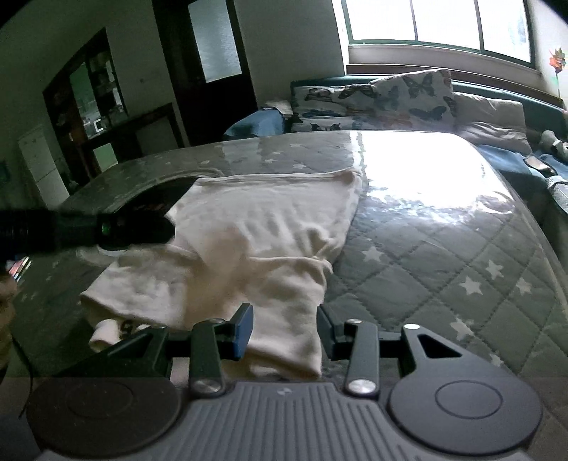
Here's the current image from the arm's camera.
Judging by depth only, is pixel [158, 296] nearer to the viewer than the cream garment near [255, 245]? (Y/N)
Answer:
Y.
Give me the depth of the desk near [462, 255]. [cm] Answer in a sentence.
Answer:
The desk near [462, 255] sits 22.1 centimeters from the camera.
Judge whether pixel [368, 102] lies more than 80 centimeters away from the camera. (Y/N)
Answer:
Y.
